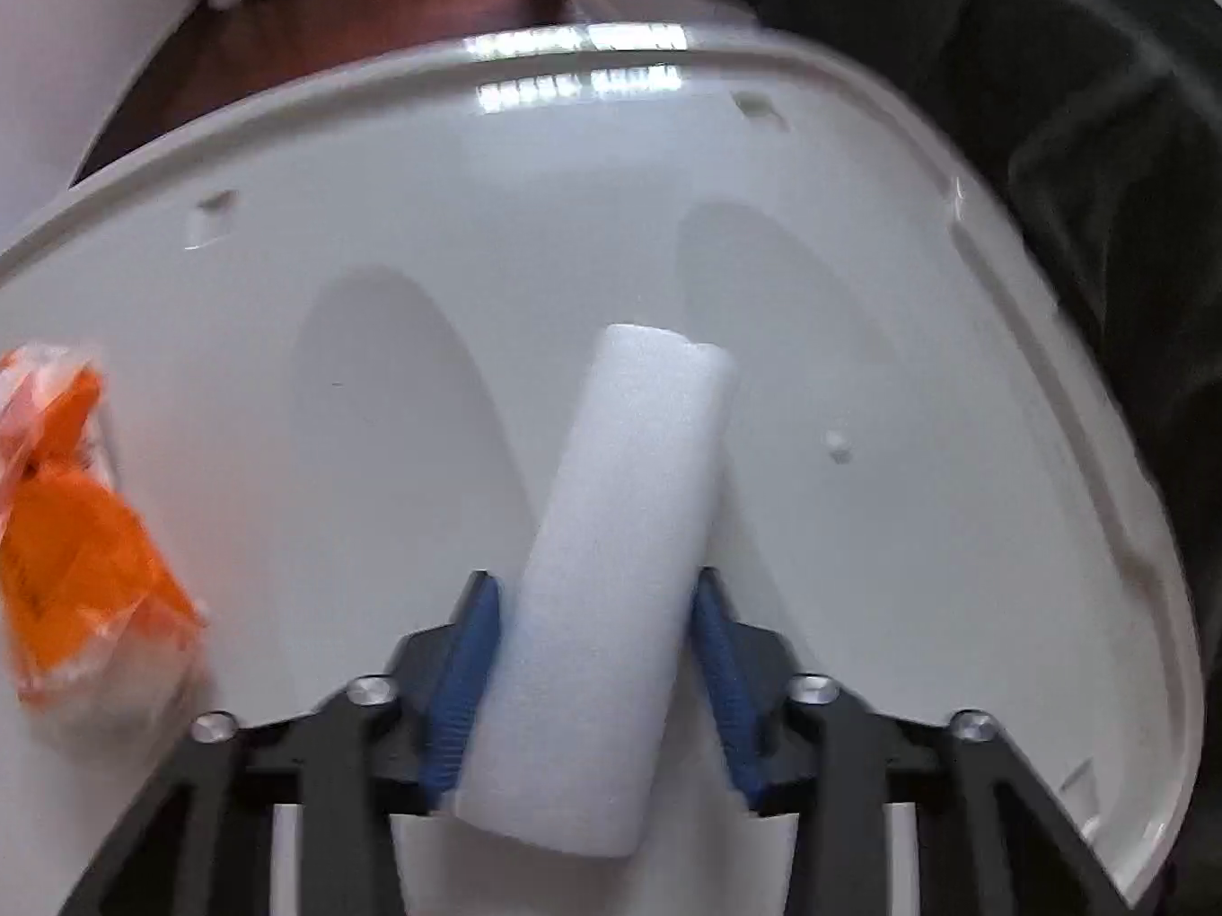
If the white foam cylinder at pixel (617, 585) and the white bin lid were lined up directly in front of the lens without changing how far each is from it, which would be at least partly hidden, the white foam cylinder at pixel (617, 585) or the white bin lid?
The white bin lid.
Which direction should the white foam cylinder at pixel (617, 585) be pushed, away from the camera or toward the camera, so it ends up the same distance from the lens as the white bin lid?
Away from the camera.
